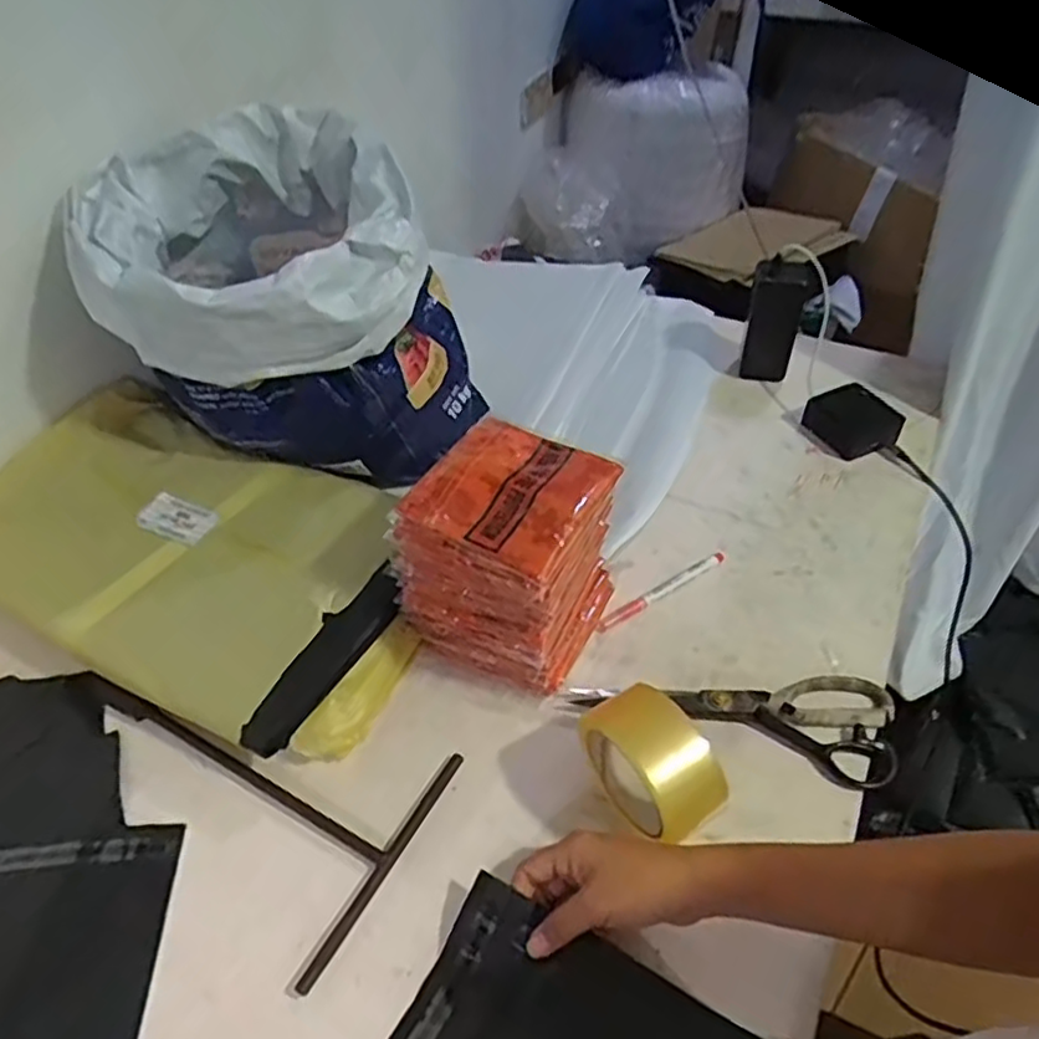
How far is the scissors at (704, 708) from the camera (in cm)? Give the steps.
Edges: (568, 689), (889, 781)
Physical size across the line of sight: about 26.7 cm
Size in pixels = sqrt((889 - 568)^2 + (781 - 689)^2) = 334 px
Focal length: about 760 px
Distance from the camera = focal length * physical size / size in pixels = 760 * 26.7 / 334 = 60.8 cm
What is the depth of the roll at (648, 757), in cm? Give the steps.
Edges: (598, 704), (698, 827)
Physical size across the line of sight: about 11.0 cm
Size in pixels = sqrt((698 - 598)^2 + (827 - 704)^2) = 159 px
Distance from the camera = focal length * physical size / size in pixels = 760 * 11.0 / 159 = 52.6 cm
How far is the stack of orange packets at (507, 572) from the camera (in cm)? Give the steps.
Edges: (554, 440), (460, 664)
Physical size across the line of sight: about 19.8 cm
Size in pixels = sqrt((554 - 460)^2 + (664 - 440)^2) = 243 px
Distance from the camera = focal length * physical size / size in pixels = 760 * 19.8 / 243 = 61.9 cm
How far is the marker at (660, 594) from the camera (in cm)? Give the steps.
Edges: (597, 629), (724, 554)
Physical size across the line of sight: about 13.3 cm
Size in pixels = sqrt((724 - 597)^2 + (629 - 554)^2) = 147 px
Distance from the camera = focal length * physical size / size in pixels = 760 * 13.3 / 147 = 68.8 cm
